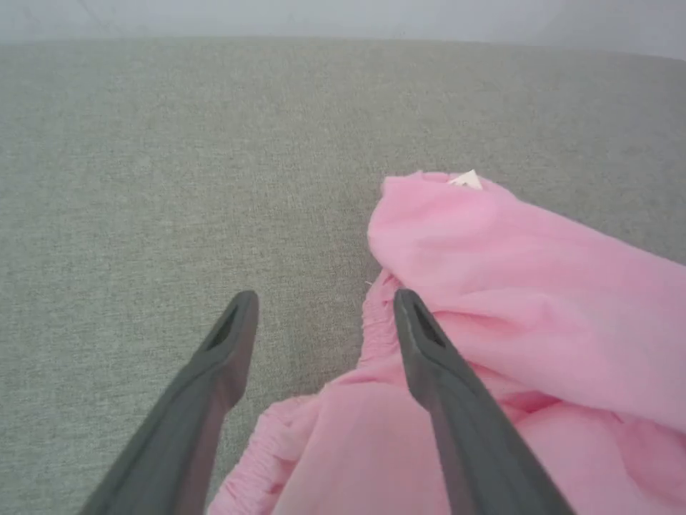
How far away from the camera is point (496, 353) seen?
5.38 inches

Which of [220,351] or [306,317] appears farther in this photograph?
[306,317]

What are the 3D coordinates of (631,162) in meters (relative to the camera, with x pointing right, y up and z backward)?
(0.231, 0.076, -0.273)

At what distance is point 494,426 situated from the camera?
64mm

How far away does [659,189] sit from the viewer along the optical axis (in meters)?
0.263

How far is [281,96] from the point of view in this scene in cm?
25.7

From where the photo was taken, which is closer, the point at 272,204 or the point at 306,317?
the point at 306,317

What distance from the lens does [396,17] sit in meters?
0.445

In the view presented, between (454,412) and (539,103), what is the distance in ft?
1.035

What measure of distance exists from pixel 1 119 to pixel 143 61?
106 millimetres

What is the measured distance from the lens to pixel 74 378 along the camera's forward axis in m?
0.154

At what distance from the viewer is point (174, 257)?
18.3cm

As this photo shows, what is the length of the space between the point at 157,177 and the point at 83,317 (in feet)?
0.286

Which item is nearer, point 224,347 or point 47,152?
point 224,347

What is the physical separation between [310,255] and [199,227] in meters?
0.063

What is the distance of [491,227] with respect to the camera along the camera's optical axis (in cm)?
17.0

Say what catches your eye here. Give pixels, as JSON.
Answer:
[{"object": "gathered waistband", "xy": [378, 325]}]

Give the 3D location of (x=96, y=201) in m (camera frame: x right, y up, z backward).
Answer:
(-0.139, 0.032, -0.194)
